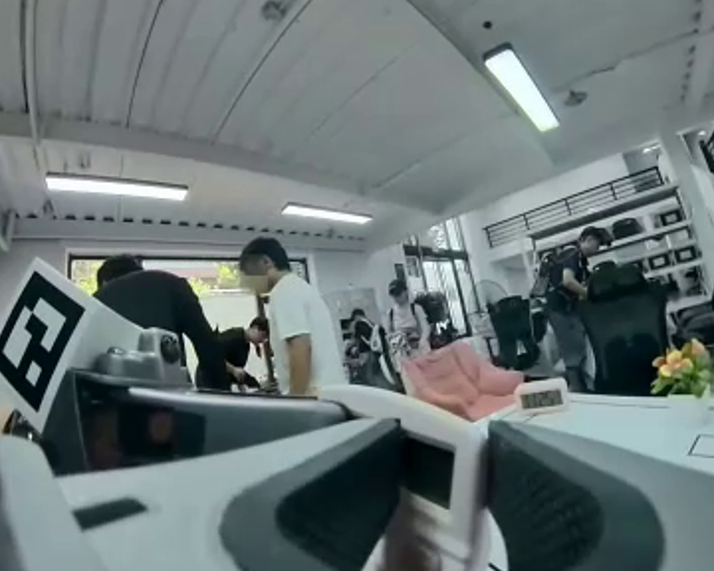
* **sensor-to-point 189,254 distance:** 4.33 m
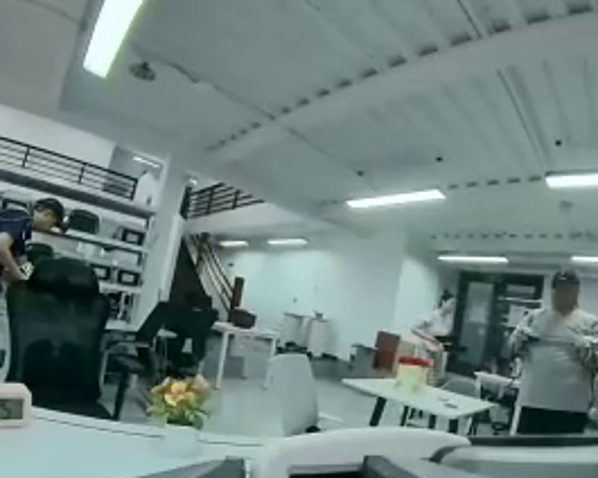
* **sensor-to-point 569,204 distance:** 3.53 m
